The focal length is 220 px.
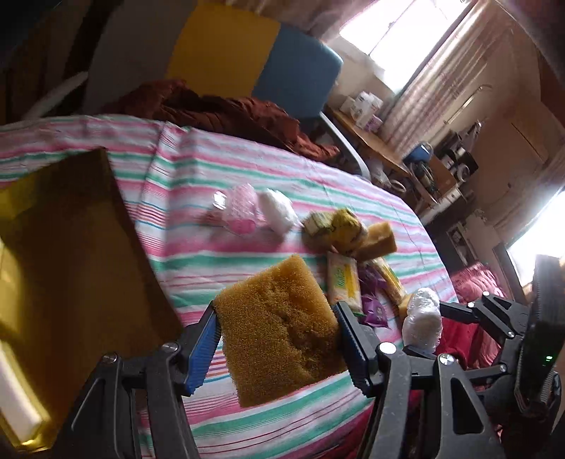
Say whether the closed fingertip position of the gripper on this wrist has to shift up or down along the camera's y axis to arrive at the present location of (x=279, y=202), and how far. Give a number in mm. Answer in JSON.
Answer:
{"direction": "up", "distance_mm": 92}

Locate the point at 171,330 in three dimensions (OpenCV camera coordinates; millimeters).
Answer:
(-100, 80, 177)

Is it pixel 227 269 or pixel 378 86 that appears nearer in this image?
pixel 227 269

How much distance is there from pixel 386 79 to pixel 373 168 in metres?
0.760

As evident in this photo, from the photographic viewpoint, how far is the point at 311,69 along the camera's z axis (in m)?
0.738

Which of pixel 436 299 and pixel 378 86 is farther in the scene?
pixel 378 86

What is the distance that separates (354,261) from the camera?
33.7 centimetres

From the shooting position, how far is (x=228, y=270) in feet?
0.792

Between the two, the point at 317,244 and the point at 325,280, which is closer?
the point at 325,280

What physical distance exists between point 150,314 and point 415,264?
59.4 cm

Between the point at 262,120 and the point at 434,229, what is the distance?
257.3 cm

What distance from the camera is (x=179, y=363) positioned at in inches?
2.77

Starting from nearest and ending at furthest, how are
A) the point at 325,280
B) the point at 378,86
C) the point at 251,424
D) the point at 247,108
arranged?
1. the point at 251,424
2. the point at 325,280
3. the point at 247,108
4. the point at 378,86

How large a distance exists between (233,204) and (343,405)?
0.288m

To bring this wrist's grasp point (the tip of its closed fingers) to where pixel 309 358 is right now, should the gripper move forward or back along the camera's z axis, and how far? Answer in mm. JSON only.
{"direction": "back", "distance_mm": 39}

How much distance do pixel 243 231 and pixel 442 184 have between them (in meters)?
2.212

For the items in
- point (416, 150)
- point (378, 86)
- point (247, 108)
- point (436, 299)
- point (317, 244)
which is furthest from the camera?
point (416, 150)

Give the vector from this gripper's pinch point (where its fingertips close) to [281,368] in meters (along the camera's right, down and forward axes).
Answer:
(0.002, 0.022, -0.041)

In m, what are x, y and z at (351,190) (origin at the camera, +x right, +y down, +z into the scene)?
(0.195, -0.147, 0.538)

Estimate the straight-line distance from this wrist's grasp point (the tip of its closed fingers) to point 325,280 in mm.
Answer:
190

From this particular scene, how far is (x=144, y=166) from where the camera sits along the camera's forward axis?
0.263m

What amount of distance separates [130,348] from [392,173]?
1.519 metres

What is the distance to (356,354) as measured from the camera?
0.077 m

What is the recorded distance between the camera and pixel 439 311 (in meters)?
0.181

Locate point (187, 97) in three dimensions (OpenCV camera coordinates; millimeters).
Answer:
(-232, -384, 432)

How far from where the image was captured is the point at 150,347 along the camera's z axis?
0.159 m

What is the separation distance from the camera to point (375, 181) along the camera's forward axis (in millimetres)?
1122
